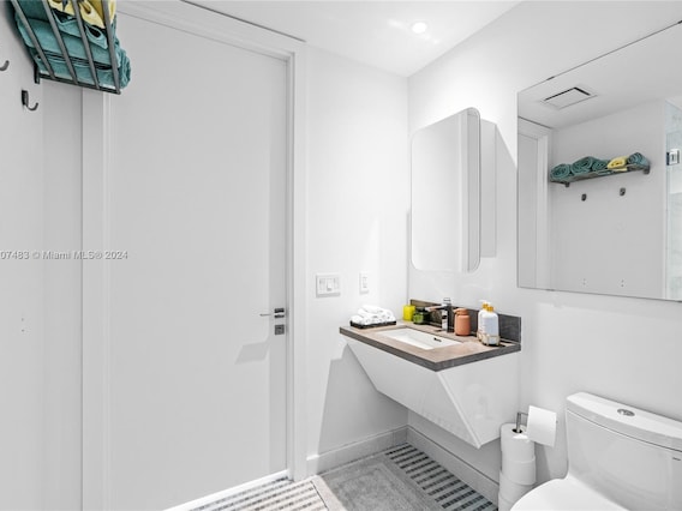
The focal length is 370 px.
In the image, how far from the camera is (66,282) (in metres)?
1.60

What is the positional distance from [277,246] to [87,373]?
1.00 metres

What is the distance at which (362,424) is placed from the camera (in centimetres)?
230

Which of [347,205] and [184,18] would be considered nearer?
[184,18]

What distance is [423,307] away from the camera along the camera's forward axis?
7.43 ft

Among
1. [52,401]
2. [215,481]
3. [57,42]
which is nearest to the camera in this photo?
[57,42]

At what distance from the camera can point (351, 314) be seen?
2238 millimetres

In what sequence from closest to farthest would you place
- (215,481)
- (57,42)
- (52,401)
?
(57,42) → (52,401) → (215,481)

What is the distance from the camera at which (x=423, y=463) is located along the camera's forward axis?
2.18 meters

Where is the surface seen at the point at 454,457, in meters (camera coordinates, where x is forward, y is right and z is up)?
(2.06, 0.64, -1.13)

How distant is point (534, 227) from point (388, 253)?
93 centimetres

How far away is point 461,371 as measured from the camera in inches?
61.4

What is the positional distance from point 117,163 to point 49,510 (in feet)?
4.80

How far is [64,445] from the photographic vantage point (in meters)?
1.60

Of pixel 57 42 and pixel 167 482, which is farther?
pixel 167 482

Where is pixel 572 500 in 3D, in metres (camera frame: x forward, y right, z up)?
(1.27, 0.81, -0.86)

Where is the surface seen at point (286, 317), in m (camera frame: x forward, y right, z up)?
(2.07, -0.30, -0.34)

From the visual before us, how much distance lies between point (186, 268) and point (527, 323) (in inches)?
64.1

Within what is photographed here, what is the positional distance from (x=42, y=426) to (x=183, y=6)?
1864mm

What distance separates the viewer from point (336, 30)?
6.39 ft

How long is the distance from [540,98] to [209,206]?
5.31 ft

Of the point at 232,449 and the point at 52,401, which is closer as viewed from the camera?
the point at 52,401

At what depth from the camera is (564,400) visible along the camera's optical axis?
60.6 inches
